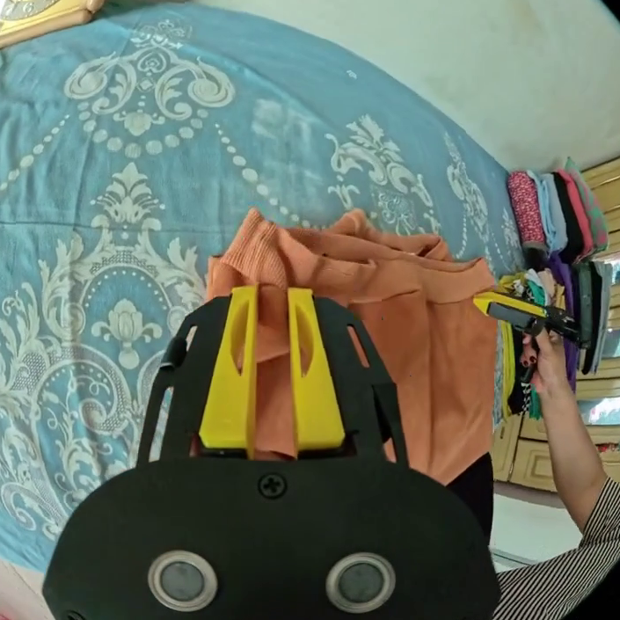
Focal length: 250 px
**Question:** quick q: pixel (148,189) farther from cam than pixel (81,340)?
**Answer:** yes

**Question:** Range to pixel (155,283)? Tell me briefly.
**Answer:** Looking through the camera, pixel (155,283) is about 8.1 in away.

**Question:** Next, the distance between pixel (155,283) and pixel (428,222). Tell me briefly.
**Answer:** The actual distance between pixel (155,283) and pixel (428,222) is close to 18.4 in.

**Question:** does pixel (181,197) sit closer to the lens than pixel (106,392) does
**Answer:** no

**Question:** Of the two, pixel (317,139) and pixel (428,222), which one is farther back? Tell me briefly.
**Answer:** Of pixel (317,139) and pixel (428,222), the one with the larger depth is pixel (428,222).

